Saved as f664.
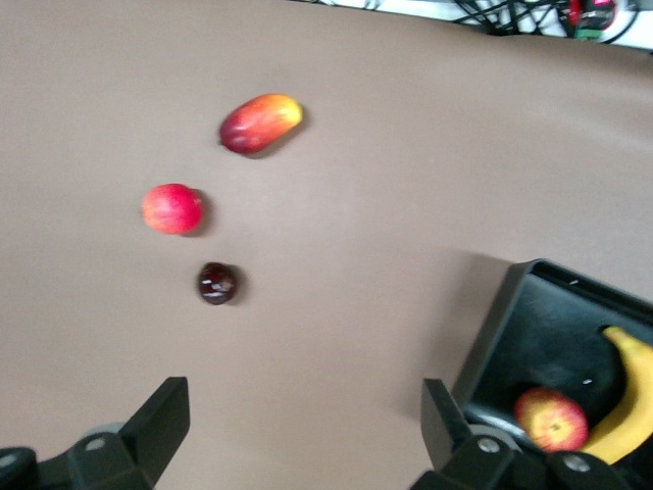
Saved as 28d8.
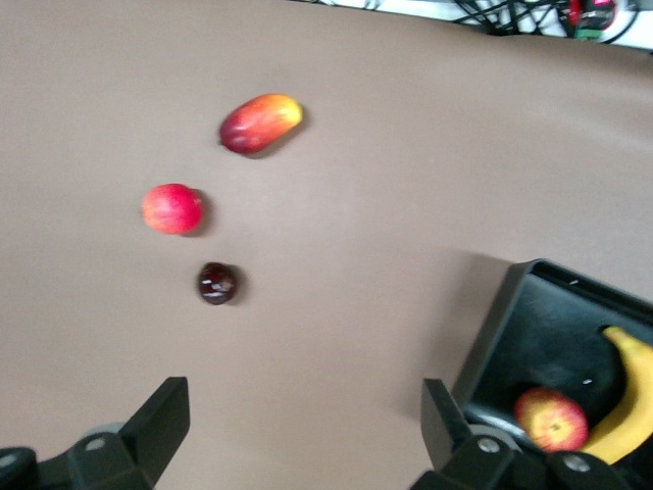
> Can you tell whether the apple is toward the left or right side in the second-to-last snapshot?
right
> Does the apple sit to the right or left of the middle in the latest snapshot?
right
